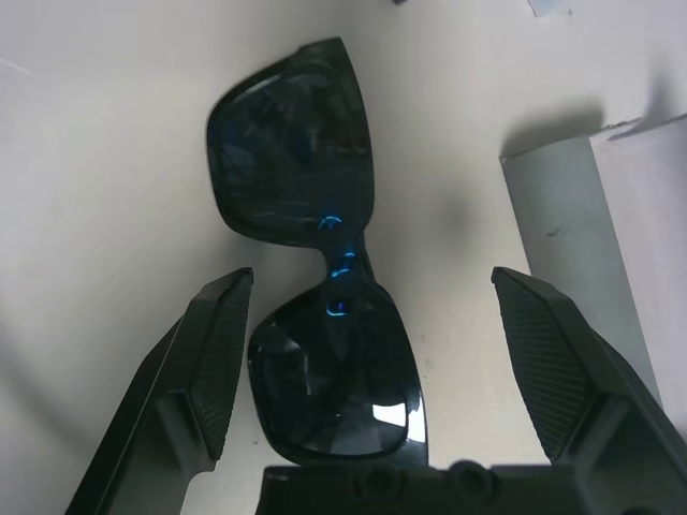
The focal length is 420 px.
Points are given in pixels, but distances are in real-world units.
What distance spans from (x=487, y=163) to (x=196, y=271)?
11.8 centimetres

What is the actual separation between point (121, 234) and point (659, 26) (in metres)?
0.24

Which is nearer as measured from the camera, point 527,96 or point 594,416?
point 594,416

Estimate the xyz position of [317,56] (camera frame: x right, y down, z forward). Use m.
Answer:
(-0.007, -0.069, 0.145)

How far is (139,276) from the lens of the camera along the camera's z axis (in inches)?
5.43

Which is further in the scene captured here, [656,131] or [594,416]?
[656,131]

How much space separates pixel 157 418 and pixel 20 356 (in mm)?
85

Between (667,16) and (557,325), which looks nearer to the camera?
(557,325)

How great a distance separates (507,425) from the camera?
164mm

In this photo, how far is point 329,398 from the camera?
5.14 inches

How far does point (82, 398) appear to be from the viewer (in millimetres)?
132

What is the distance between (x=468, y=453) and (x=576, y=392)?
0.302 ft

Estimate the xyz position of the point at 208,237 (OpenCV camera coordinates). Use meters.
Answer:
(-0.044, -0.007, 0.143)

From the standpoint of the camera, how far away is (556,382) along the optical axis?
90 mm

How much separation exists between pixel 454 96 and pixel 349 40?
0.151 feet

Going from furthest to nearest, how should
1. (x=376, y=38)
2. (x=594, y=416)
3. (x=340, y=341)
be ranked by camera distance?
(x=376, y=38) > (x=340, y=341) > (x=594, y=416)

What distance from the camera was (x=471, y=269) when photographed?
0.16 metres

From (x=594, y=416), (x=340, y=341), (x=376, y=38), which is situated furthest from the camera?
(x=376, y=38)

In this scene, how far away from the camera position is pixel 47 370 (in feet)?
0.43

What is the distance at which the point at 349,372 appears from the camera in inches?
5.09

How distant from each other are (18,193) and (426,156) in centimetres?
13.8

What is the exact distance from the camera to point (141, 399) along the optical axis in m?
0.08

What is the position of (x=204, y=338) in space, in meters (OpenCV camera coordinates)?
(-0.028, 0.017, 0.090)
